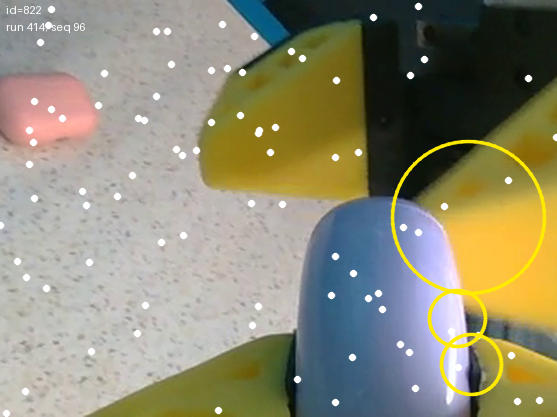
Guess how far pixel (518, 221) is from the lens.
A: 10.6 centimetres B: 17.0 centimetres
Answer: A
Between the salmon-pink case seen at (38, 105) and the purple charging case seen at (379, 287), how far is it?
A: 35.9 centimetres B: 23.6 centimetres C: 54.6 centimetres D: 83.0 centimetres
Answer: A
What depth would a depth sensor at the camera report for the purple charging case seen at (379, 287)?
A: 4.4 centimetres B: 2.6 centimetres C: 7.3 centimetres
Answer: C
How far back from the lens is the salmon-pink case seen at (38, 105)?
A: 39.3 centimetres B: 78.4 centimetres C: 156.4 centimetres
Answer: A
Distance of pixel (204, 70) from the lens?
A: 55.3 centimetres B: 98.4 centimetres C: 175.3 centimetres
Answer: A
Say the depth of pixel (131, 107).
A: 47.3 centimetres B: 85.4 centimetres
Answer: A
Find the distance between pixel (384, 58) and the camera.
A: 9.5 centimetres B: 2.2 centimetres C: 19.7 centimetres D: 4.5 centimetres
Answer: C
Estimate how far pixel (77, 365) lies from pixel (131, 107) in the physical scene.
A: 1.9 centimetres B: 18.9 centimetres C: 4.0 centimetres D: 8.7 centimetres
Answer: B
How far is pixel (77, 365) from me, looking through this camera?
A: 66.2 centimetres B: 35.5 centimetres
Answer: B
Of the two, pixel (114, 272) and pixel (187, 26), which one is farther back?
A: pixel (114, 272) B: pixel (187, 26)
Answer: B
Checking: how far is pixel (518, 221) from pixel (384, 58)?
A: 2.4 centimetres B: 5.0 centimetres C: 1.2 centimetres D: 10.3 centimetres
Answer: D
